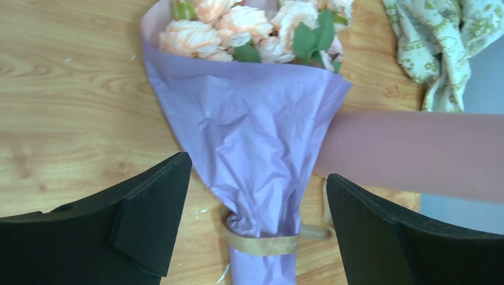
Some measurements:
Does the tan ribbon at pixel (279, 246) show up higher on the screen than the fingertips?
no
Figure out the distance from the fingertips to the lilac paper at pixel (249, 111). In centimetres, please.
18.6
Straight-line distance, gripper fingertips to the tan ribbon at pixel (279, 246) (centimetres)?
24.9
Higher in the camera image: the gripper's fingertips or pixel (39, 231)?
the gripper's fingertips
